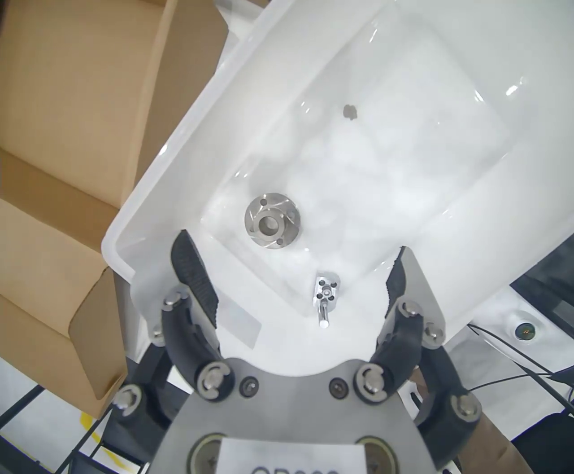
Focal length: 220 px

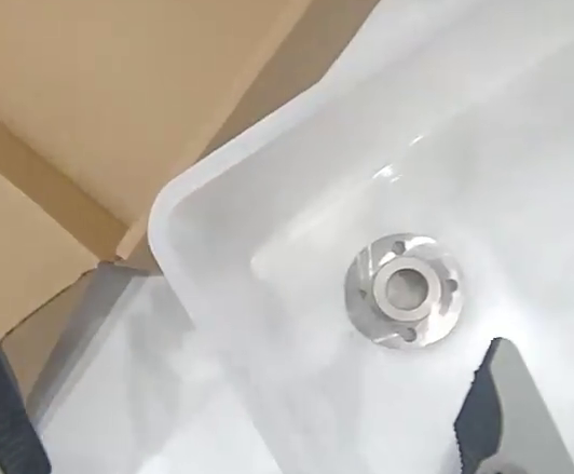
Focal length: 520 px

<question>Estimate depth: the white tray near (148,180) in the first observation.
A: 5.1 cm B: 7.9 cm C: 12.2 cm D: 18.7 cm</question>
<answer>C</answer>
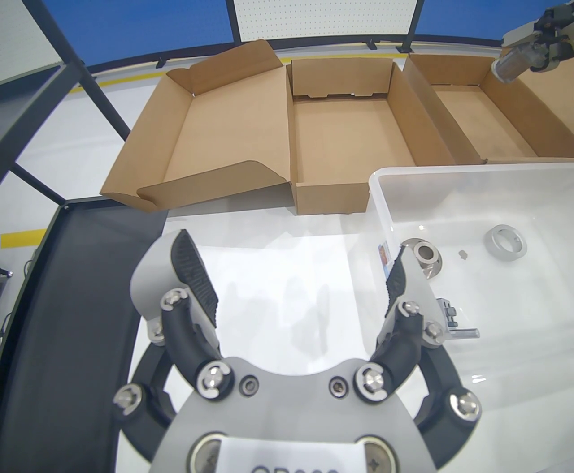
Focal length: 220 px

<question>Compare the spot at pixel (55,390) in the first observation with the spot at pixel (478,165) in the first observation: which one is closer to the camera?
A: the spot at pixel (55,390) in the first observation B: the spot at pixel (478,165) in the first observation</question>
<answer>B</answer>
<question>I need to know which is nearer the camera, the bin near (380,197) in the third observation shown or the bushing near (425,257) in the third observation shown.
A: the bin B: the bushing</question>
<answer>A</answer>
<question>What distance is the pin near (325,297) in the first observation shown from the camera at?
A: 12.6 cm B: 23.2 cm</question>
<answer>B</answer>
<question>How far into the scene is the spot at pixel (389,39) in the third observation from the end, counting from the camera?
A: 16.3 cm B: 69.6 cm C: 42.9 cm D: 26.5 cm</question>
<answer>A</answer>
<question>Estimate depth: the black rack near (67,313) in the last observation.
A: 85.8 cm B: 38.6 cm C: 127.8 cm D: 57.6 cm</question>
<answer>B</answer>
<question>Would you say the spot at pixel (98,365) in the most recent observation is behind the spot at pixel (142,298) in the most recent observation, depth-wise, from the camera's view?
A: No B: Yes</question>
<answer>B</answer>
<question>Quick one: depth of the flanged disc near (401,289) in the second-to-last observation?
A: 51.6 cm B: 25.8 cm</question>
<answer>B</answer>
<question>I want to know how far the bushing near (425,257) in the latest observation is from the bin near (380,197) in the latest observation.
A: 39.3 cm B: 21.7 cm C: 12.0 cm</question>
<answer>C</answer>
